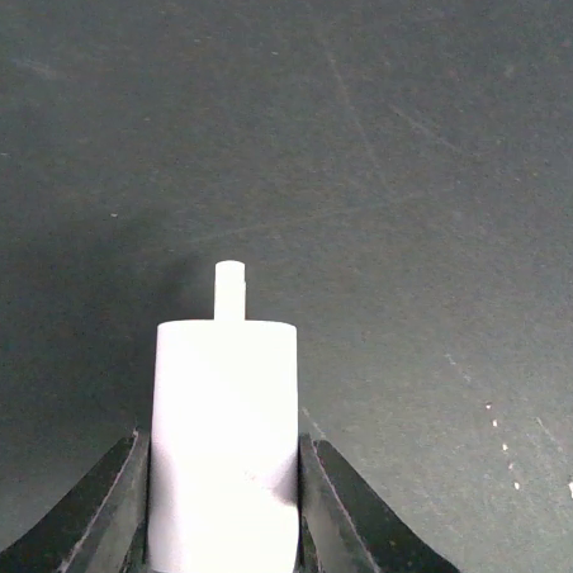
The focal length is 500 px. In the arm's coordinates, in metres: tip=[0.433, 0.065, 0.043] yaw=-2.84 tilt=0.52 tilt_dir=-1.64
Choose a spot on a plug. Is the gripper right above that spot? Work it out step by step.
Plug: pixel (226, 417)
Spot straight below the gripper: (223, 465)
Error right in the image: about -0.002 m
Error up in the image: about 0.012 m
Image right, in the arm's axes = (cos(yaw), sin(yaw)) = (cos(-2.84), sin(-2.84)) = (-0.955, -0.297)
Image up, in the arm's axes = (-sin(yaw), cos(yaw)) = (0.297, -0.955)
Move = error right * image right + error up * image up = -0.002 * (-0.955, -0.297) + 0.012 * (0.297, -0.955) = (0.005, -0.011) m
Target = tip + move = (0.433, 0.065) + (0.005, -0.011) = (0.438, 0.054) m
Distance to move = sqrt(0.005^2 + (-0.011)^2) = 0.012 m
Lined up (within 0.02 m)? 0.012 < 0.02, so yes
